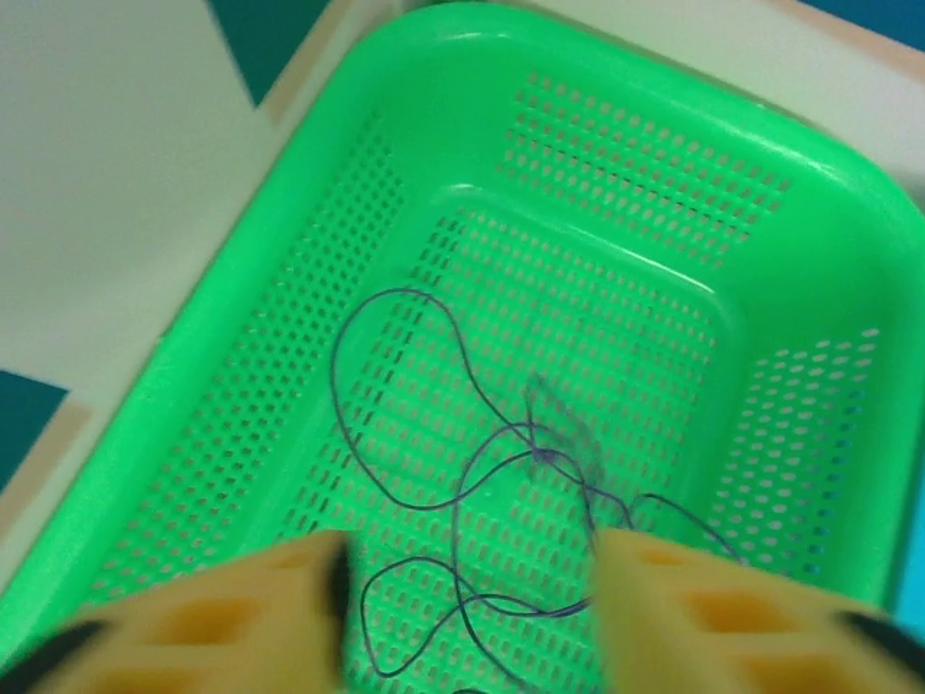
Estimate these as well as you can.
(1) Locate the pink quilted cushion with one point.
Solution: This photo doesn't show any pink quilted cushion.
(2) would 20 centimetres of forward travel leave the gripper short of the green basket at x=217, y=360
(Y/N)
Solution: N
